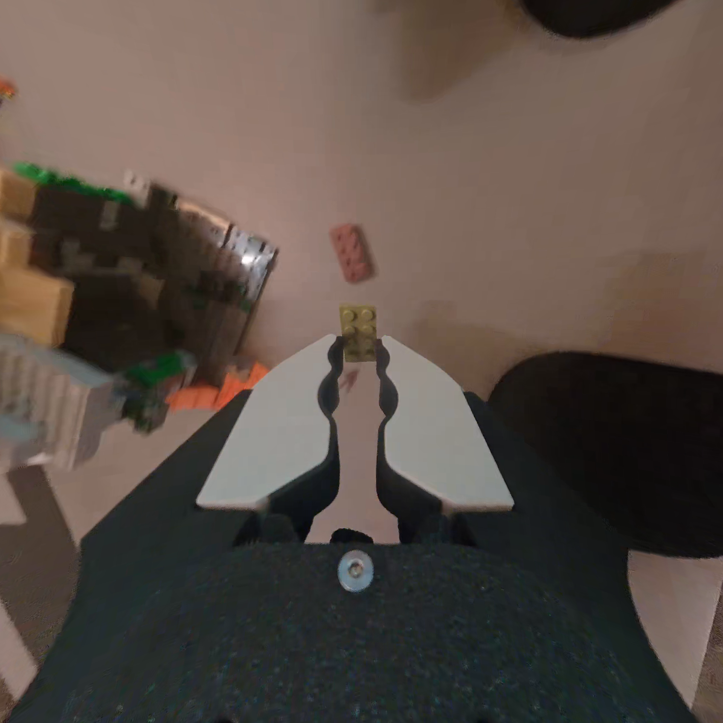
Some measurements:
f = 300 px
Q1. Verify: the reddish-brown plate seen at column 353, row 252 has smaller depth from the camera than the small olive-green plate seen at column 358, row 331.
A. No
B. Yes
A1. A

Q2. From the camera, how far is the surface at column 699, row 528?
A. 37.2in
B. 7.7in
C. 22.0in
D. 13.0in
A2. B

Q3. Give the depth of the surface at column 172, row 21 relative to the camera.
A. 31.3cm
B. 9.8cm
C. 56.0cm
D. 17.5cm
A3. D

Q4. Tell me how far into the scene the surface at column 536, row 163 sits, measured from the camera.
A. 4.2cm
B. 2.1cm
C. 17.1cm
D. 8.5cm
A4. C

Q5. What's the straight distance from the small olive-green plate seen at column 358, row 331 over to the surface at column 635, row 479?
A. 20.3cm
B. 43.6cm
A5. A

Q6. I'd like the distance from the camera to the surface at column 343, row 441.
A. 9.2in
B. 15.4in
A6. A

